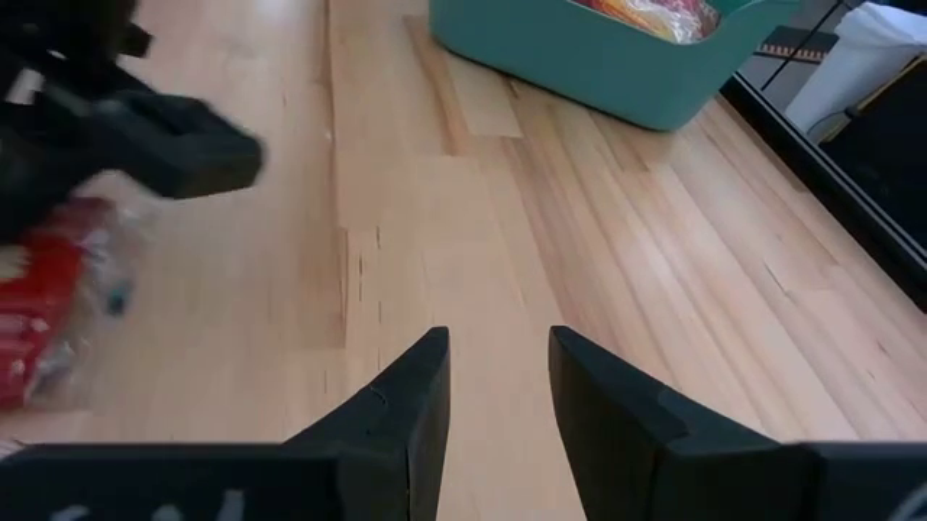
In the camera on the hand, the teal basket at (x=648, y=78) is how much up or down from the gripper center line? up: 0.062 meters
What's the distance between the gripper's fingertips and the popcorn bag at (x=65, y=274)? 0.181 meters
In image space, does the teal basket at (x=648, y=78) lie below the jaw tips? no
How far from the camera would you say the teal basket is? 0.347 meters
